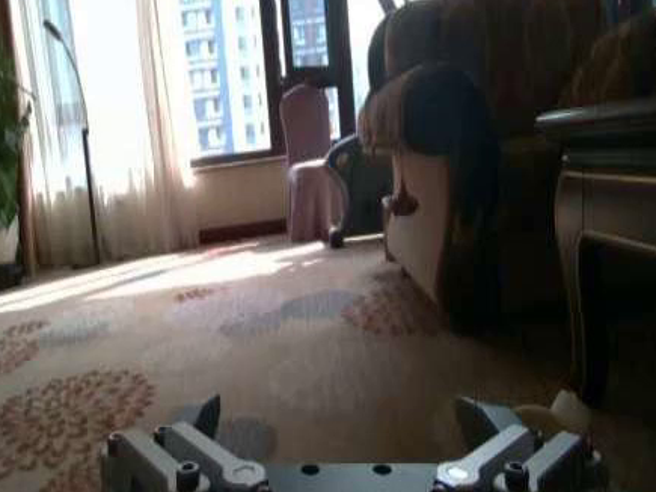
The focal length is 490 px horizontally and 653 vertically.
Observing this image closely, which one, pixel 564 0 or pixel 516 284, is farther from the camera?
pixel 564 0

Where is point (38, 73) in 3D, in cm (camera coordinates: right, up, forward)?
(-228.3, 102.1, 377.7)

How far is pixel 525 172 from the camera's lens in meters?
1.586

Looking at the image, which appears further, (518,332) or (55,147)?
(55,147)

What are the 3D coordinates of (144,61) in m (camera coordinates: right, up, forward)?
(-1.456, 1.097, 3.835)

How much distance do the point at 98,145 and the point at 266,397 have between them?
122.24 inches

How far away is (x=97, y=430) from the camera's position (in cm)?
130.0

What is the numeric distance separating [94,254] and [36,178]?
63.8 cm

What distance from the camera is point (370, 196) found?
3341 millimetres

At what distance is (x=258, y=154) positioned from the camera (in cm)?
412.9

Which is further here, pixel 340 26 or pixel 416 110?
pixel 340 26

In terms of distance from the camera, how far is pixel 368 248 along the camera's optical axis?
3.087 m

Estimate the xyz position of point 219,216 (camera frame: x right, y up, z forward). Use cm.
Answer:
(-90.3, 18.4, 406.2)

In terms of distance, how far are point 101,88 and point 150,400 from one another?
117.95 inches

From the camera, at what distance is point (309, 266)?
9.233ft

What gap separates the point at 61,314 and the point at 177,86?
1950 millimetres

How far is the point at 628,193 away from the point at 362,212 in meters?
2.414

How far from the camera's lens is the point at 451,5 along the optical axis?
2175mm

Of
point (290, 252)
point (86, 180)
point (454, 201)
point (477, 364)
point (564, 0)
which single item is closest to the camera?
point (477, 364)

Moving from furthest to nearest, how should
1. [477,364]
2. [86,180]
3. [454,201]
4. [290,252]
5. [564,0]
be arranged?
[86,180] > [290,252] > [564,0] > [454,201] > [477,364]

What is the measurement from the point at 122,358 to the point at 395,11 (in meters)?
1.604

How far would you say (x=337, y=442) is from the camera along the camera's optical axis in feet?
3.717

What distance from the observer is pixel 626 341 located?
144.0 centimetres
